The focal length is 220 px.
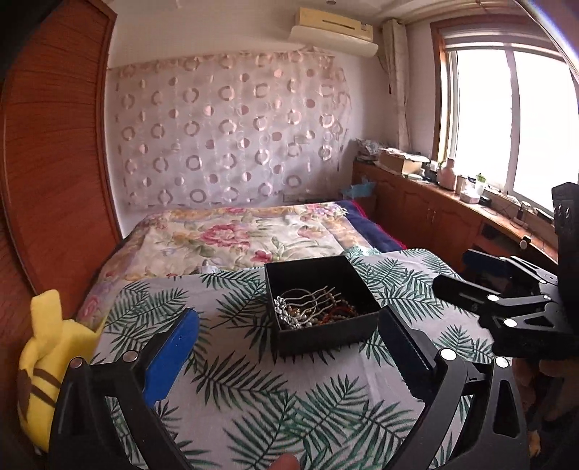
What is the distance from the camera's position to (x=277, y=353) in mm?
255

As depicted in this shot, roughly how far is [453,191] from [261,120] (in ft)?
5.67

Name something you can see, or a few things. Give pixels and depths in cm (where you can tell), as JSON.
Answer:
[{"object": "yellow plush toy", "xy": [47, 358]}, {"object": "leaf-print cloth", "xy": [232, 394], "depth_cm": 20.0}, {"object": "floral quilt", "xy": [232, 235], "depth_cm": 113.5}, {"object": "open black box", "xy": [322, 340], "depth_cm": 24.2}, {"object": "wooden wardrobe", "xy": [54, 145]}, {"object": "wooden cabinet", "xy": [434, 210], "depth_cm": 129.0}]

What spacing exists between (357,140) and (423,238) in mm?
1268

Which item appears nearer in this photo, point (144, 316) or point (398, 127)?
point (144, 316)

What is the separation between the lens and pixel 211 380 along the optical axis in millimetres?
212

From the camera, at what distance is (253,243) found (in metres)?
1.06

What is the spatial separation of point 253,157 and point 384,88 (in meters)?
1.67

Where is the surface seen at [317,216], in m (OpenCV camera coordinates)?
(0.173, -0.183, 1.376)

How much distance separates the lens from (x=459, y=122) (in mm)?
1309

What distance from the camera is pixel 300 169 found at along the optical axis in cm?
208.7

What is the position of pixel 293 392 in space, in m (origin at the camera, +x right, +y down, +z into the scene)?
(0.004, 0.161, 0.208)

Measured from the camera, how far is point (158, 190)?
180.4cm

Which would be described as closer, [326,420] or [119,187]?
[326,420]

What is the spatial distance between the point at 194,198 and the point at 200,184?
5.87 inches

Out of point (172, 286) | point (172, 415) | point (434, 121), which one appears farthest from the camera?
point (434, 121)

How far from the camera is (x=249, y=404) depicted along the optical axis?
0.629 ft

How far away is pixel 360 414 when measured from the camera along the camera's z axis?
17.9 centimetres
